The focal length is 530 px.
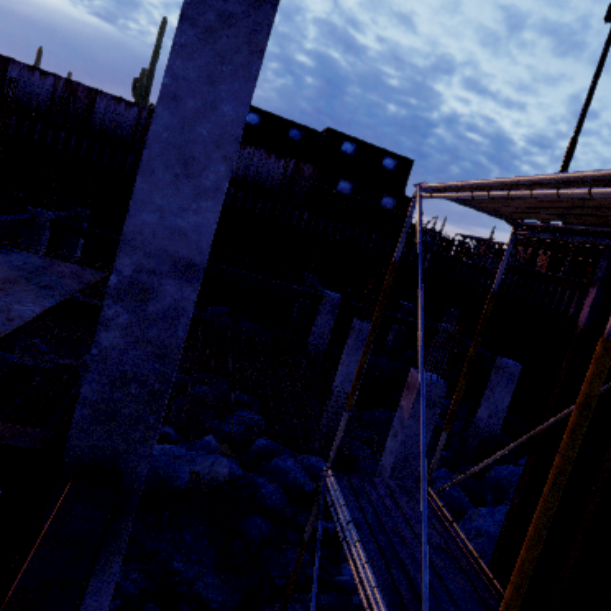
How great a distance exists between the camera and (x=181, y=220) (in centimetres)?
401

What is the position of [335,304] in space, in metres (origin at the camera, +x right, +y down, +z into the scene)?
(1.23, -0.03, 19.85)

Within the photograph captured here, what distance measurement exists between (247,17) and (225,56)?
31 centimetres

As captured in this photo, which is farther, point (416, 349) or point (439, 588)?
point (416, 349)

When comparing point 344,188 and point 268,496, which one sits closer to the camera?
point 268,496

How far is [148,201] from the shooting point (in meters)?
3.96

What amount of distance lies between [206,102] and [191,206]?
2.43ft

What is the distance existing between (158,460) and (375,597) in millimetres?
6622

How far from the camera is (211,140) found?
12.9 feet

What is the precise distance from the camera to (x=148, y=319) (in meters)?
4.12

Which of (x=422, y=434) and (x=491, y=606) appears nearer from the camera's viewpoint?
(x=422, y=434)

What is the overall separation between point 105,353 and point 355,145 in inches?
1234

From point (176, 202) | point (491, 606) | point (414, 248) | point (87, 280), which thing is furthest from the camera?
point (414, 248)

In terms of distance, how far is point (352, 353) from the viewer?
15.0 metres

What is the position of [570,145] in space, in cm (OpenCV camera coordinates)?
(1105, -667, 2062)

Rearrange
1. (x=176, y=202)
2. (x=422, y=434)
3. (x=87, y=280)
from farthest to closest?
(x=87, y=280), (x=422, y=434), (x=176, y=202)

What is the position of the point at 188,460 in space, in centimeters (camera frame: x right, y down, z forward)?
(-217, 295, 1036)

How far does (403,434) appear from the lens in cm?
1017

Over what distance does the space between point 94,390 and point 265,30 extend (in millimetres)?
2917

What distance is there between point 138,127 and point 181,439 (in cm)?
2019

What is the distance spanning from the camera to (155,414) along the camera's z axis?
14.0 feet

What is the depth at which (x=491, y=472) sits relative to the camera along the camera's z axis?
46.2ft

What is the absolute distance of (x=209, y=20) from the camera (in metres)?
3.79
